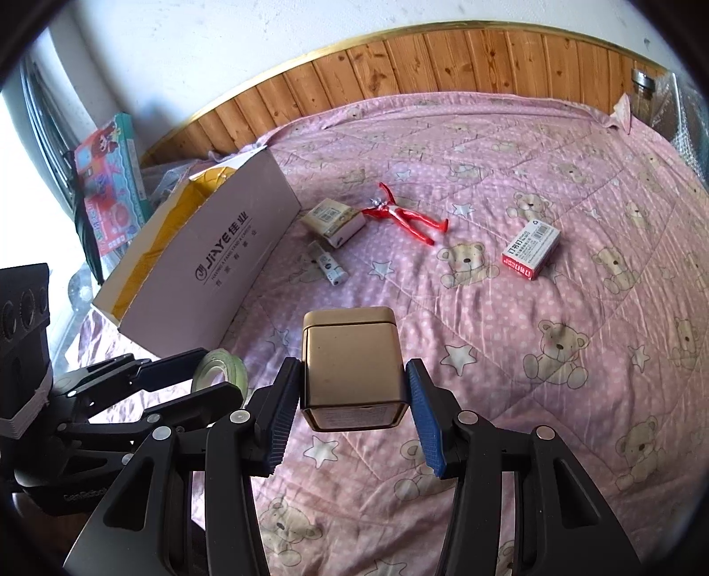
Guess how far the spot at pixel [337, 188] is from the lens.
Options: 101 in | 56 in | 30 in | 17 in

17 in

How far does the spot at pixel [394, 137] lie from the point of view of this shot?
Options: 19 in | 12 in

19 in

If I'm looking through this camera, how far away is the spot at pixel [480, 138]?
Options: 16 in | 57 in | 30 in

16 in

